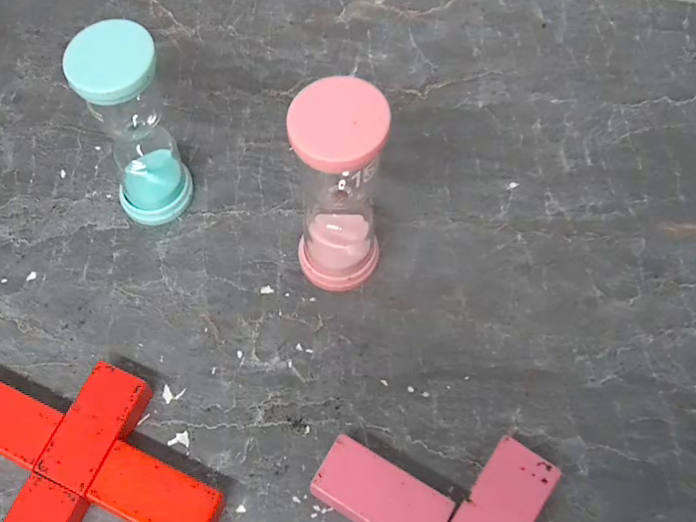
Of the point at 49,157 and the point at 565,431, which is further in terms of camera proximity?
the point at 49,157

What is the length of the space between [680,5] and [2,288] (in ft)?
1.465

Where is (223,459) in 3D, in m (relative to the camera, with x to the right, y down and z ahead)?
(-0.062, 0.092, 0.317)

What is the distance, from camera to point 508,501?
29.3 cm

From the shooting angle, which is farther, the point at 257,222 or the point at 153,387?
the point at 257,222

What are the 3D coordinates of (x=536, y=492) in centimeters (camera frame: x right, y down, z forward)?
(8.1, 9.6, 29.6)

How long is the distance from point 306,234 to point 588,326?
0.151 metres

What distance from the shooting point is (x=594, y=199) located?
15.56 inches

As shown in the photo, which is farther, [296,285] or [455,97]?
[455,97]

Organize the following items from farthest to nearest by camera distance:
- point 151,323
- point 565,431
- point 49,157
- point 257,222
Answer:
point 49,157
point 257,222
point 151,323
point 565,431

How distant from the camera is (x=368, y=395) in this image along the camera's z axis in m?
0.335

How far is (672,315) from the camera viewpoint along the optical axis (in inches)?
14.08

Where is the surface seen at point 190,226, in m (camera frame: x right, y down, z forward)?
(-0.093, -0.017, 0.389)

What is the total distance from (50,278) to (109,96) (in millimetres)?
114

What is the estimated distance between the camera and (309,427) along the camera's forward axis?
325 mm

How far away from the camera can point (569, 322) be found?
356 mm

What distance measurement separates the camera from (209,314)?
1.176ft

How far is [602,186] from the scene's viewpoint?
0.399 metres

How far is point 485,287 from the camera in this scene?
367 millimetres

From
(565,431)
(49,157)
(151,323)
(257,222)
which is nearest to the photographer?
(565,431)

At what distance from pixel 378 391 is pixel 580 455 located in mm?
98

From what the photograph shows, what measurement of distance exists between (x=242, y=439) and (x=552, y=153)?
235mm

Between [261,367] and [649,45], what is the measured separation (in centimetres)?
30.6
